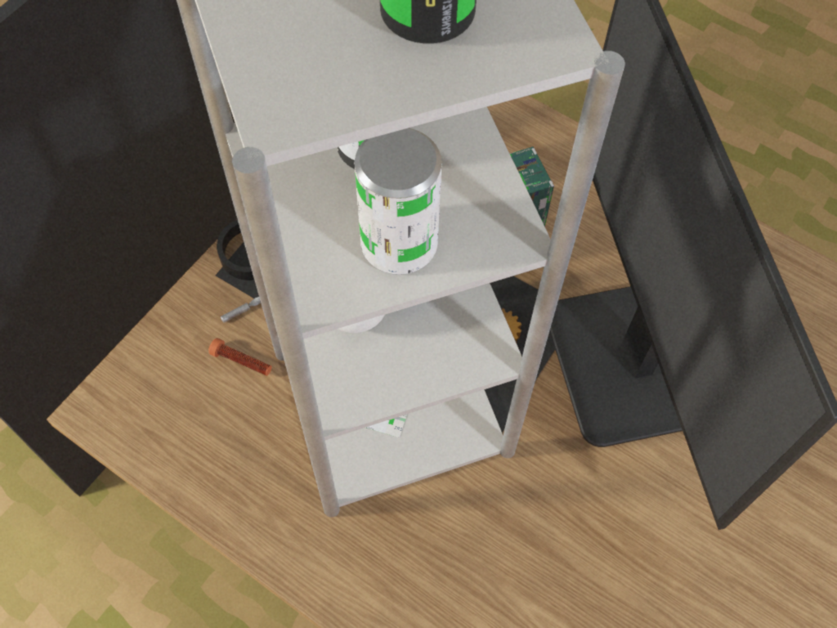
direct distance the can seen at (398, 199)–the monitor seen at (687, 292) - 45 cm
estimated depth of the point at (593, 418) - 129 cm
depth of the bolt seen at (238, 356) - 132 cm
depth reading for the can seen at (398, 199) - 73 cm
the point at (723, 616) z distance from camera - 118 cm
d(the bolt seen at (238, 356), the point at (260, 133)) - 75 cm
